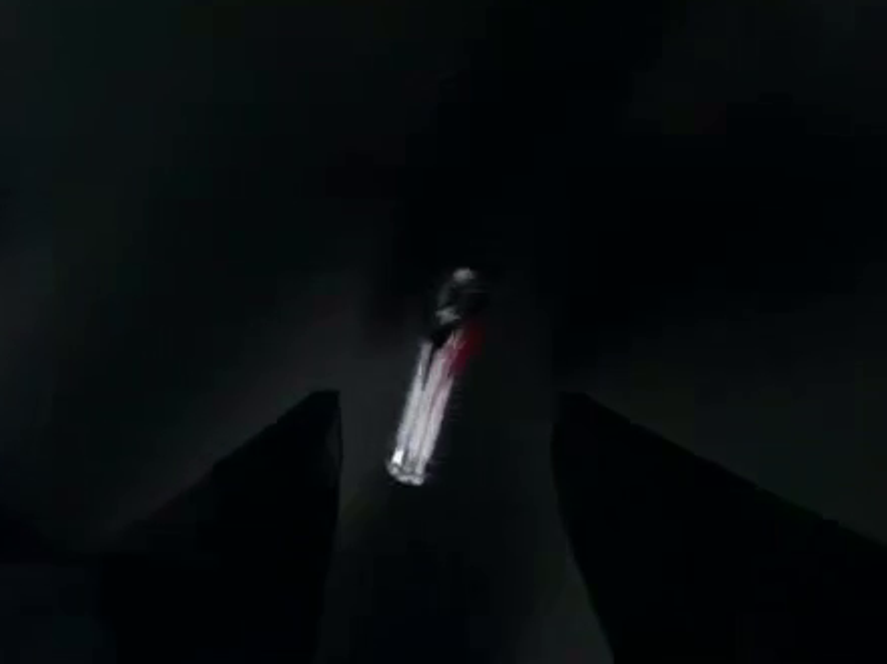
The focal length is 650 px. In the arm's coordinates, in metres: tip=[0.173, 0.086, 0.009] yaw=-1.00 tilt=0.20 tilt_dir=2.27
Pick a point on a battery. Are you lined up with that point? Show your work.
Battery: at (434, 396)
Spot straight below the gripper: (447, 383)
Error right in the image ≈ -0.002 m
Error up in the image ≈ -0.003 m
Image right, in the arm's axes = (cos(yaw), sin(yaw)) = (cos(-1.00), sin(-1.00)) = (0.540, -0.841)
Image up, in the arm's axes = (-sin(yaw), cos(yaw)) = (0.841, 0.540)
Move = error right * image right + error up * image up = -0.002 * (0.540, -0.841) + (-0.003) * (0.841, 0.540) = (-0.004, 0.000) m
New position = tip + move = (0.173, 0.086) + (-0.004, 0.000) = (0.169, 0.086) m
Distance to move = sqrt((-0.004)^2 + 0.000^2) = 0.004 m
Lined up (within 0.02 m)? 0.004 < 0.02, so yes
